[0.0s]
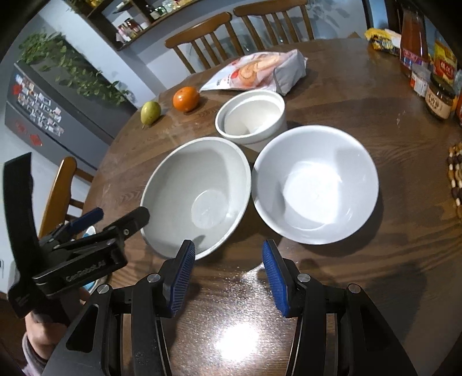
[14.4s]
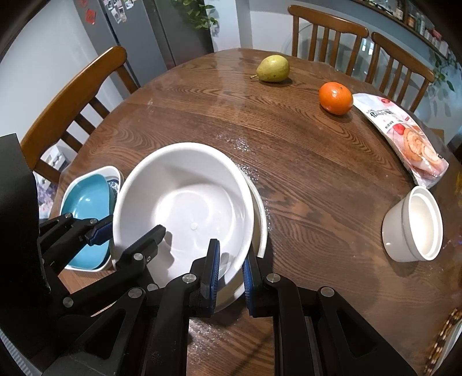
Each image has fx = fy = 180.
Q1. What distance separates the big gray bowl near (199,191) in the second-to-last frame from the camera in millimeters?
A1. around 232 mm

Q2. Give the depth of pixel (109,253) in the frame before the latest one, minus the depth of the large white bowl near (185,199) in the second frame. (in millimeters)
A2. -70 mm

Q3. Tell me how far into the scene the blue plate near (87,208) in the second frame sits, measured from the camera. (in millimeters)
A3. around 207 mm

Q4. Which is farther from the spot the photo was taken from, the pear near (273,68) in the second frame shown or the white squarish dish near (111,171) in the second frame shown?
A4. the pear

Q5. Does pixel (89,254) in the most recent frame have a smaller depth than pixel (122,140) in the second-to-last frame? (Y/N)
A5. Y

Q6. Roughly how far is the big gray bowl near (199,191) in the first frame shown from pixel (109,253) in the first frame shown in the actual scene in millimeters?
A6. around 151 mm

